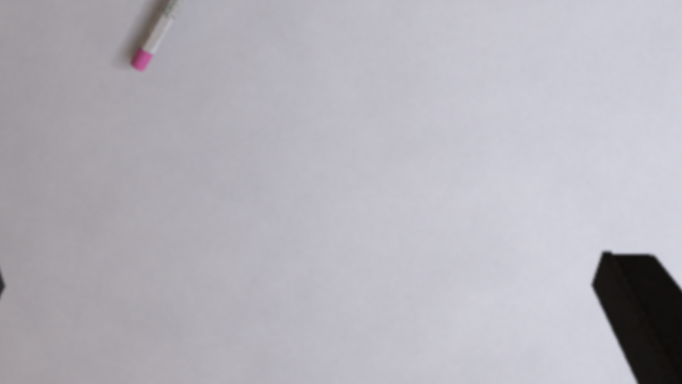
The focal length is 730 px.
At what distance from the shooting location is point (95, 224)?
43.7 cm

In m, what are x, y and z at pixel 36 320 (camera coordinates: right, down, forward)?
(-0.200, 0.084, 0.461)

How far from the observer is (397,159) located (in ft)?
1.475

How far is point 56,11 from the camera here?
1.242 feet

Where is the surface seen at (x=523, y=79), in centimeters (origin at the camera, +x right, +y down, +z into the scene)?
(10.7, -6.6, 43.9)

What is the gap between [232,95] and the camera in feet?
1.361

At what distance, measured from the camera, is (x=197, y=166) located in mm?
431

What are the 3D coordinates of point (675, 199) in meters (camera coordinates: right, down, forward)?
(0.218, 0.005, 0.494)

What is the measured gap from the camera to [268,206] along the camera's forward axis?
45.0 centimetres

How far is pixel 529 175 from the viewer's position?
46.9 centimetres

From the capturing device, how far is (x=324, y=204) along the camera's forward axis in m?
0.456

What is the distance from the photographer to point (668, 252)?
0.513 metres
